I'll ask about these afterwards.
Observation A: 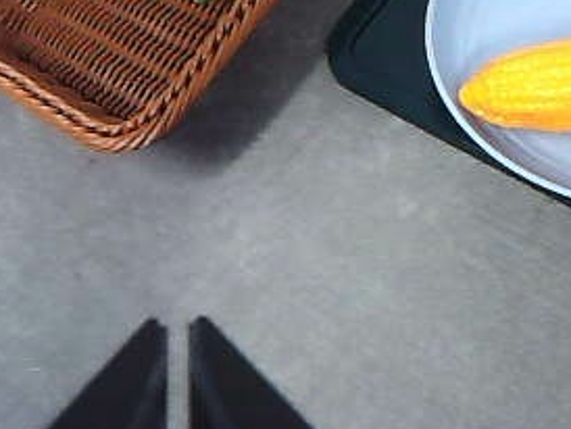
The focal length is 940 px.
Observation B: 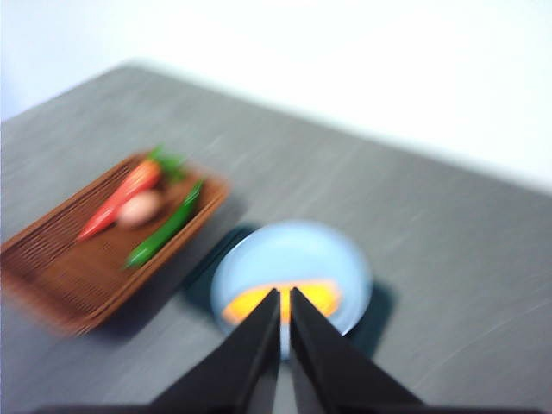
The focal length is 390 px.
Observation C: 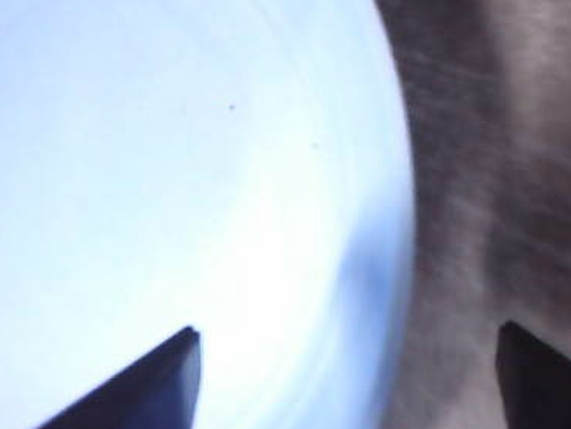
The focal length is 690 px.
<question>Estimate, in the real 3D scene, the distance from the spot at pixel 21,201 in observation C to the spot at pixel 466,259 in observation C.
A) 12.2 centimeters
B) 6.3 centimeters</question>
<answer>A</answer>
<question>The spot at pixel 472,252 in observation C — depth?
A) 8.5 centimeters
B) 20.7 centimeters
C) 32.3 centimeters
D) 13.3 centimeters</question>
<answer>D</answer>
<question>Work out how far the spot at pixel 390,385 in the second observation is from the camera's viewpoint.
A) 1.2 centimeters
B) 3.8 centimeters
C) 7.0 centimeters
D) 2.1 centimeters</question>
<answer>C</answer>
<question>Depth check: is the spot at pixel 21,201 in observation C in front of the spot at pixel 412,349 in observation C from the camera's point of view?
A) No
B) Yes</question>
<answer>A</answer>
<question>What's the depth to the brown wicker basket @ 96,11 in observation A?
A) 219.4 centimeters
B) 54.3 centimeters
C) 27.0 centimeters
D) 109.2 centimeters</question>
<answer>B</answer>
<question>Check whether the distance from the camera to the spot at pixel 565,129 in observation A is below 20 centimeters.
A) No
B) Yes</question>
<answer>A</answer>
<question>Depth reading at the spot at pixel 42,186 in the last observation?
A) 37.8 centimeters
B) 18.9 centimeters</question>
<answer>B</answer>
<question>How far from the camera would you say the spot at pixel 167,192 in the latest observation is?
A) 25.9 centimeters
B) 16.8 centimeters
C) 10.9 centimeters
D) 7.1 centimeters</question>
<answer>B</answer>
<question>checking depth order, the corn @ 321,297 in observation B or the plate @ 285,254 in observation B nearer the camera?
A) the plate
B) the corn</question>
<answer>B</answer>
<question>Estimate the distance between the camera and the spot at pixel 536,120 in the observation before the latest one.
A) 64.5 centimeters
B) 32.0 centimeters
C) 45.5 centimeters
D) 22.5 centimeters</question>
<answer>A</answer>
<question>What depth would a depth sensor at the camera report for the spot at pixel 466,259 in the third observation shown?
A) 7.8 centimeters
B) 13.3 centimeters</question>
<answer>B</answer>
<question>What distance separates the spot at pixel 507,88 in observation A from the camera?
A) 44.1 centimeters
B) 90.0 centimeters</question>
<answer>A</answer>
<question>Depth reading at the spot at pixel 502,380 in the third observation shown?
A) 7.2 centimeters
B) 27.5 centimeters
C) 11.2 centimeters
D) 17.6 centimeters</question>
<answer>C</answer>
